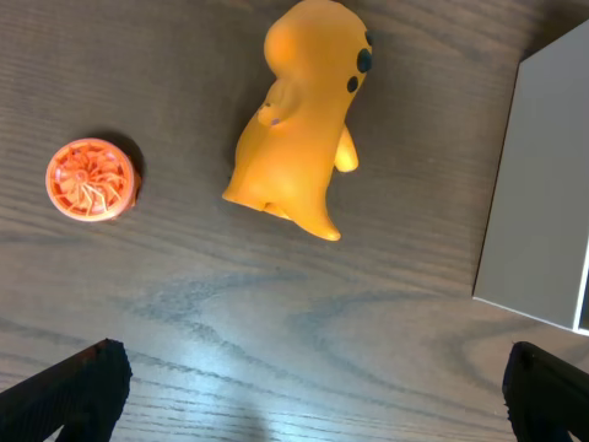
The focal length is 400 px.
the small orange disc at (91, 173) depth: 245 mm.
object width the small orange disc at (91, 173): 53 mm.
